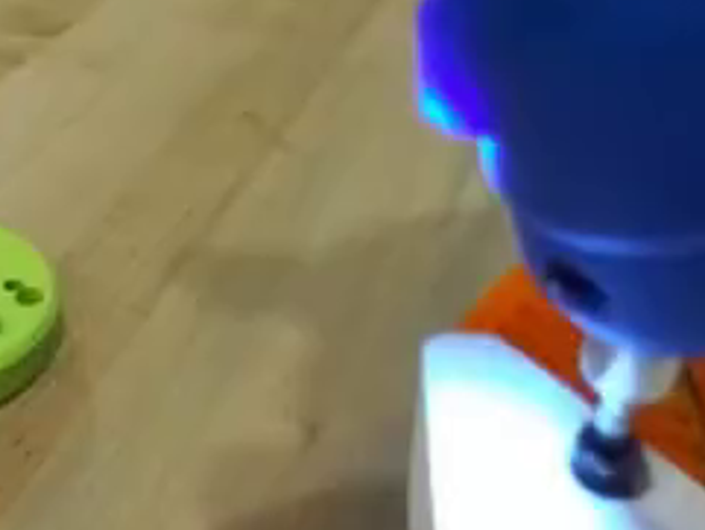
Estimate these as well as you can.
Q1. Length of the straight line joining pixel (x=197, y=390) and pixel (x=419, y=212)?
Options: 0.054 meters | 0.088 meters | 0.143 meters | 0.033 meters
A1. 0.143 meters

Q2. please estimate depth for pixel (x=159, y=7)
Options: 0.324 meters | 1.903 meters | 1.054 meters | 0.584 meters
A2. 0.584 meters

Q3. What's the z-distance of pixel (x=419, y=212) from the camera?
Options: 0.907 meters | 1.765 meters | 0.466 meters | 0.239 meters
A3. 0.466 meters

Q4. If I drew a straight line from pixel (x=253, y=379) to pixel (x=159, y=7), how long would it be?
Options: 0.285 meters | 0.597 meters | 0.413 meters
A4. 0.285 meters

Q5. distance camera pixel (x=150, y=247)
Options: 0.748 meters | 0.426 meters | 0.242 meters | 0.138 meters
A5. 0.426 meters

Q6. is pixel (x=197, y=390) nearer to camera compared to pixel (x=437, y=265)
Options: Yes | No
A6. Yes

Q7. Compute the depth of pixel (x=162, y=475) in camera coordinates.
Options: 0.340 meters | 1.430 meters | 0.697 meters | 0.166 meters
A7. 0.340 meters

